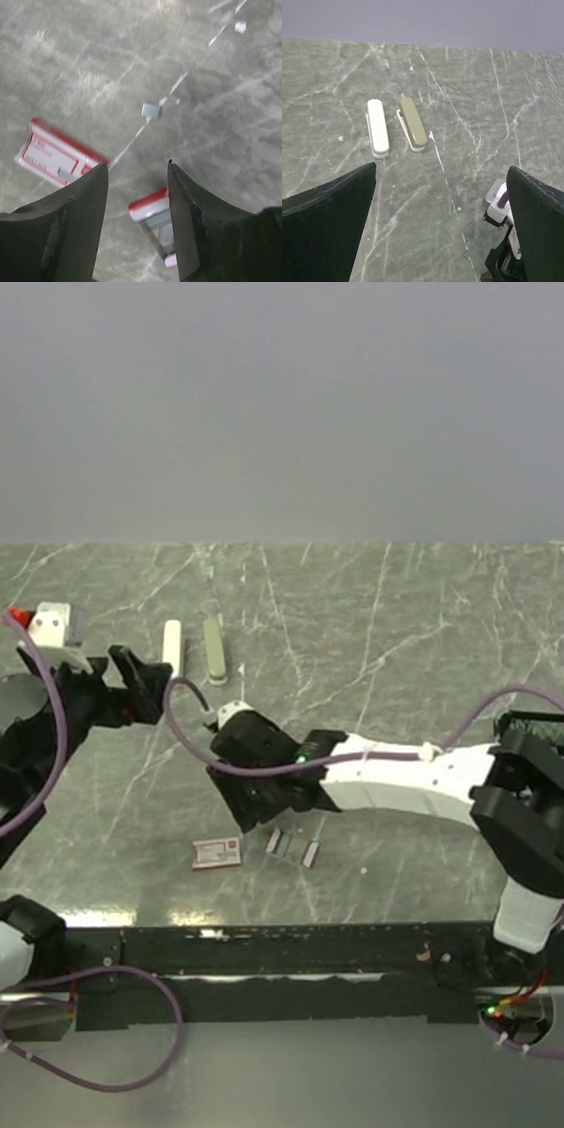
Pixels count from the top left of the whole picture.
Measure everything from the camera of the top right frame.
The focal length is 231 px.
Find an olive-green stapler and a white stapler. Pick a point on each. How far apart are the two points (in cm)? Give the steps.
Olive-green stapler: at (413, 121), depth ~ 44.4 cm
White stapler: at (378, 127), depth ~ 41.4 cm
Difference in the image plane ~ 6.1 cm
Depth difference = 44.4 - 41.4 = 3.0 cm
Straight-line distance = sqrt(difference in the image plane**2 + depth difference**2) = sqrt(6.1**2 + 3.0**2) = 6.8 cm
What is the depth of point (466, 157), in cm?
49.3
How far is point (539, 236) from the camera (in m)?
0.095
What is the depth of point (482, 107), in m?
0.582
